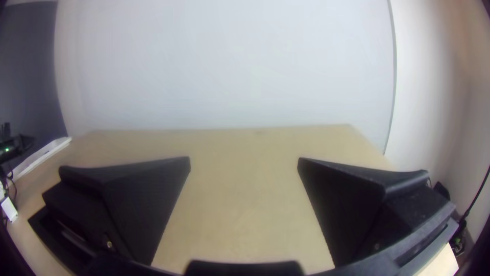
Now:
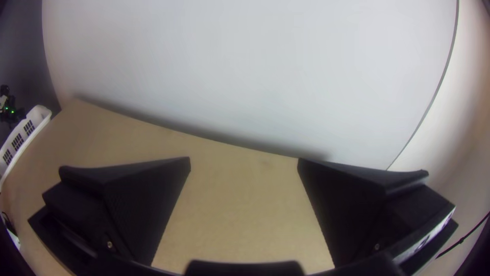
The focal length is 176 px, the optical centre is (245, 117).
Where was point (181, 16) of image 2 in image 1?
[179, 45]
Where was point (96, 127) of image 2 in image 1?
[116, 139]
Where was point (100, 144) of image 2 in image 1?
[119, 146]
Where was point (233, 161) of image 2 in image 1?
[231, 136]
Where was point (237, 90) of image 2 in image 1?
[227, 90]
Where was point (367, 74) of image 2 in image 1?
[321, 46]
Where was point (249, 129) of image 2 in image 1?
[245, 122]
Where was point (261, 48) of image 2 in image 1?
[236, 53]
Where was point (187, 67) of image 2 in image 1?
[188, 82]
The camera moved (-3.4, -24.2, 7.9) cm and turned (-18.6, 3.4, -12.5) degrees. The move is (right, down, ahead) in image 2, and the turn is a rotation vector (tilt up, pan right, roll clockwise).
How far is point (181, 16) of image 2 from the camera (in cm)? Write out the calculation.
Match in image 1: (179, 45)
Lens distortion: too large to triangulate
Depth by eye ≈ 39.4 cm
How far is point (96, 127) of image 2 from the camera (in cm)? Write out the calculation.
Match in image 1: (116, 139)
Lens distortion: too large to triangulate
Depth by eye ≈ 44.1 cm
